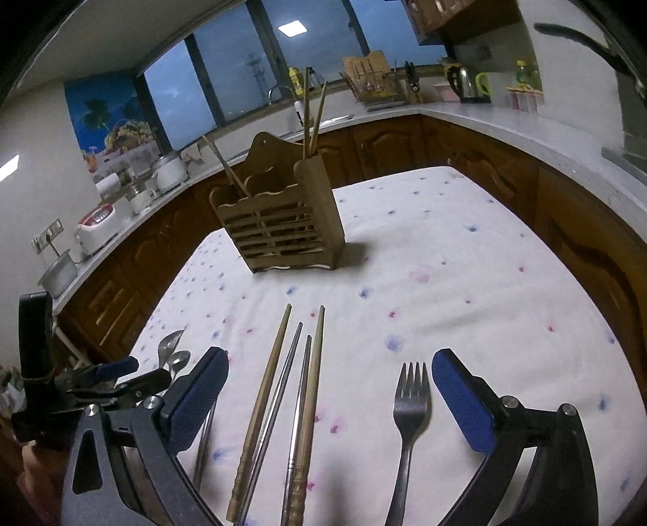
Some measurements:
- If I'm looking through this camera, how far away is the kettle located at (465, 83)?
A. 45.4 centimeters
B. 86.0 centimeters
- B. 86.0 centimeters
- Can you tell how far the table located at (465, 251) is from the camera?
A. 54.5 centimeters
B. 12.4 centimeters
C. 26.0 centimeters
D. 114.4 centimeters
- C. 26.0 centimeters
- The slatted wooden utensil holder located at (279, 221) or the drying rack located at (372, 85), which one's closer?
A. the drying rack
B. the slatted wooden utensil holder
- B. the slatted wooden utensil holder
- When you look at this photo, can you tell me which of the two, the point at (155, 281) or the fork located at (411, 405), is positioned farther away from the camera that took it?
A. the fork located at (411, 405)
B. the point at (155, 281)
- B. the point at (155, 281)
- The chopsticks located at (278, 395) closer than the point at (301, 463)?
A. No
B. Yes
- A. No
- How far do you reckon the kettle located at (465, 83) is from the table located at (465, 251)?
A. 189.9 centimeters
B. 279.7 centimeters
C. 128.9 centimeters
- C. 128.9 centimeters
